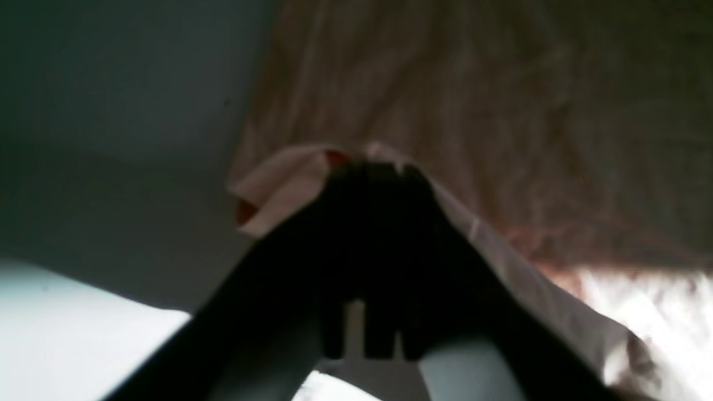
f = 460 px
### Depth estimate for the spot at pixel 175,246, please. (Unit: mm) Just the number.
192

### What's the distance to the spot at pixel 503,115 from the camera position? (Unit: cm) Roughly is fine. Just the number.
24

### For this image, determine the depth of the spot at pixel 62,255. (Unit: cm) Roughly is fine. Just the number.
18

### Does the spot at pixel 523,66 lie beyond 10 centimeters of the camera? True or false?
True

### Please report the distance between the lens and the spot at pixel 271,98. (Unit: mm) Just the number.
217

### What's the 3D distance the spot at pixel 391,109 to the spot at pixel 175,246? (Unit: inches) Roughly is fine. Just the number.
5

